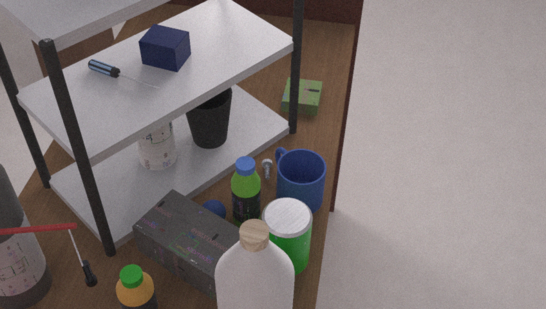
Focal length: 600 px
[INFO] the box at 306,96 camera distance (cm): 118.1
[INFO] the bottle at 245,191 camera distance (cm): 92.3
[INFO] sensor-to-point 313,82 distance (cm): 121.3
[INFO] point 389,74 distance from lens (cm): 239.0
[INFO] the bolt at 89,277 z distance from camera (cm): 64.2
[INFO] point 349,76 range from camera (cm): 151.4
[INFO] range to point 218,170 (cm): 105.6
